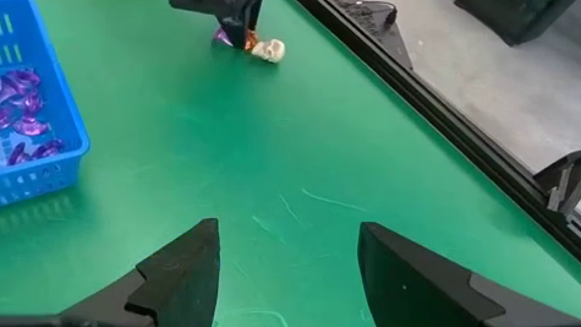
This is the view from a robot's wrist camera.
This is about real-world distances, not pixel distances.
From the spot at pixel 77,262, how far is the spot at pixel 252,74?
23.3 centimeters
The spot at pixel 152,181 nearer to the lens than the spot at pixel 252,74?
yes
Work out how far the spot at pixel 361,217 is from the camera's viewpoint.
32.1 centimeters
